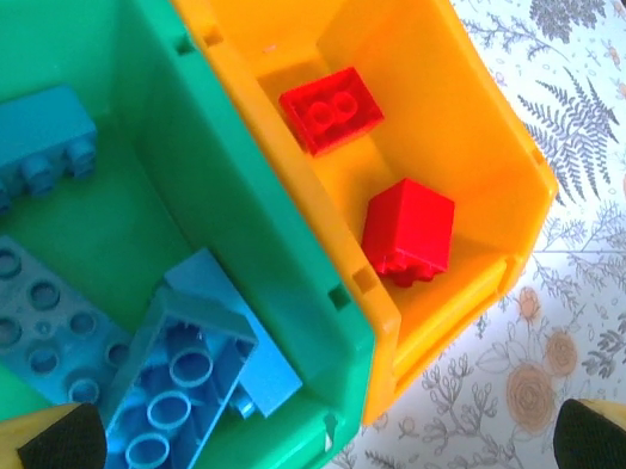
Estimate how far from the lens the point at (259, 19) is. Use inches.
8.1

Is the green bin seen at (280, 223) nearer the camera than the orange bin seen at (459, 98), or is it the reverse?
green bin

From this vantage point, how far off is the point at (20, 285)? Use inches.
6.0

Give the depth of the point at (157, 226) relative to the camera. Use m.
0.198

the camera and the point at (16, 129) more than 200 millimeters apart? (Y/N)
N

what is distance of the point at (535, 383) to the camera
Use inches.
10.7

